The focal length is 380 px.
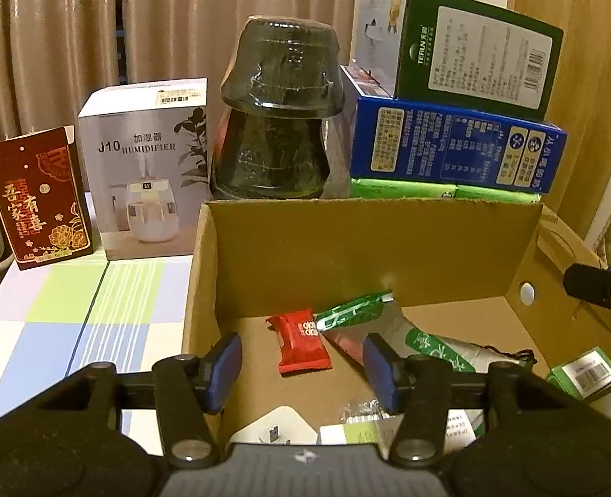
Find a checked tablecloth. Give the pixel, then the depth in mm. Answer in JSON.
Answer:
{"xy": [57, 311], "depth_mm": 342}

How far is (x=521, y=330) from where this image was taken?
1.226 feet

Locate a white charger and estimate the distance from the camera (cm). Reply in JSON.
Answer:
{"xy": [276, 427], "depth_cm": 26.7}

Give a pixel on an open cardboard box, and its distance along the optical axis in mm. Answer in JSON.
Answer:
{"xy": [363, 250], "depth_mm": 336}

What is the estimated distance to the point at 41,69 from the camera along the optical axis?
100.1 centimetres

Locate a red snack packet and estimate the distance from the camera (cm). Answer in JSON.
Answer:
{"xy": [304, 341], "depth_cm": 32.6}

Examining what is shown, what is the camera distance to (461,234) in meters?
0.344

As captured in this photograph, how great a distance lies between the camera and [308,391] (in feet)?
1.004

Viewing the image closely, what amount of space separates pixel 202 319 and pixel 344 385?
15.6 centimetres

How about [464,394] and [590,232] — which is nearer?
[464,394]

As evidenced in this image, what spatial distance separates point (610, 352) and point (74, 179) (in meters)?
0.558

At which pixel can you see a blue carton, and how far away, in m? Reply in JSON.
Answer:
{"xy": [455, 148], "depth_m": 0.401}

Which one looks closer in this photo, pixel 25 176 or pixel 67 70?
pixel 25 176

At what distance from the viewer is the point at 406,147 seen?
0.402 metres

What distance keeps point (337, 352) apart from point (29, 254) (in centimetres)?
37.4

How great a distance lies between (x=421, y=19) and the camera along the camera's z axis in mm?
323

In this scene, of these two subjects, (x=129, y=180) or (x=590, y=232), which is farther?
(x=590, y=232)

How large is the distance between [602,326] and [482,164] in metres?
0.236

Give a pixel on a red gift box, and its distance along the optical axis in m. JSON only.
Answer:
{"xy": [39, 199], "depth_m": 0.342}

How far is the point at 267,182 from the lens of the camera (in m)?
0.383

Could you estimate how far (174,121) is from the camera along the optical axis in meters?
0.344

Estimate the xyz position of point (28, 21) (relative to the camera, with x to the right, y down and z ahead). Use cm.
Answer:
(-95.2, -78.0, 87.0)

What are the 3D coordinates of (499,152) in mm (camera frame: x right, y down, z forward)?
(231, -114, 403)
